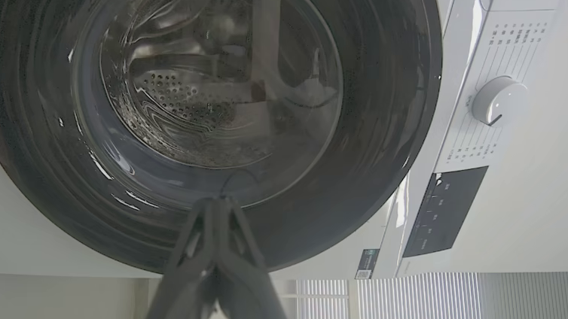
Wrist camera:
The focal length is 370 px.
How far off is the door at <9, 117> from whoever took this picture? 36.9 centimeters
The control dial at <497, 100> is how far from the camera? 46.7 centimeters
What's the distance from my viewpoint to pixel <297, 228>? 49.4 centimeters
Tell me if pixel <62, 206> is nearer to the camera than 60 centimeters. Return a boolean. True
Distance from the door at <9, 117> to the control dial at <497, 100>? 55.5 centimeters
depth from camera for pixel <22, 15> 33.0 centimeters
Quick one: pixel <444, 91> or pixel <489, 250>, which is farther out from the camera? Pixel <489, 250>
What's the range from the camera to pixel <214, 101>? 47.3 centimeters
